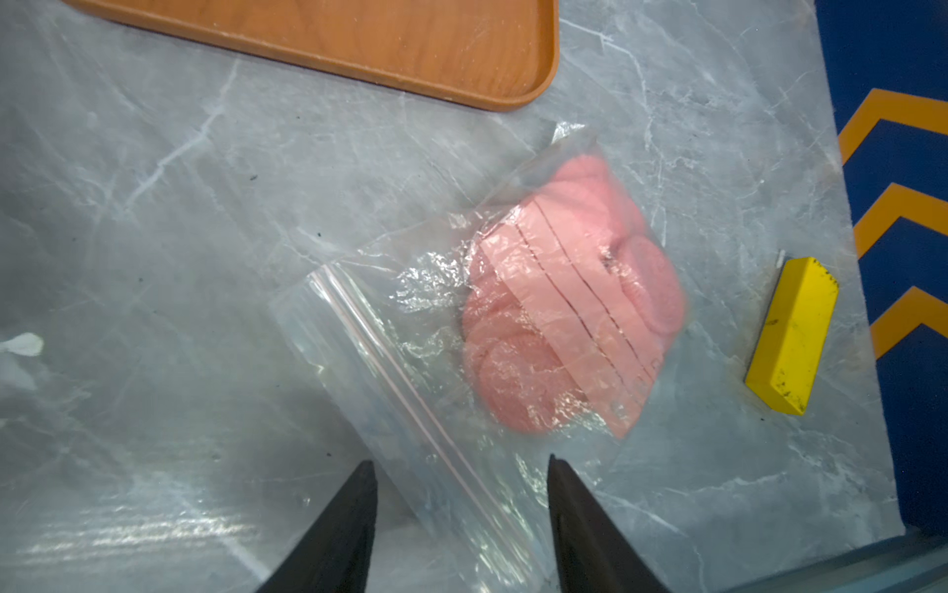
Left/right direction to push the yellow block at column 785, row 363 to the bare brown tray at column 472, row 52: left.
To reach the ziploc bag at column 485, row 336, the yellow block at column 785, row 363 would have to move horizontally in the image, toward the left.
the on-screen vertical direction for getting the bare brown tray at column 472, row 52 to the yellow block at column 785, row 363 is down
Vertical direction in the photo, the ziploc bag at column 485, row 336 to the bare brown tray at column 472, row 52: up.
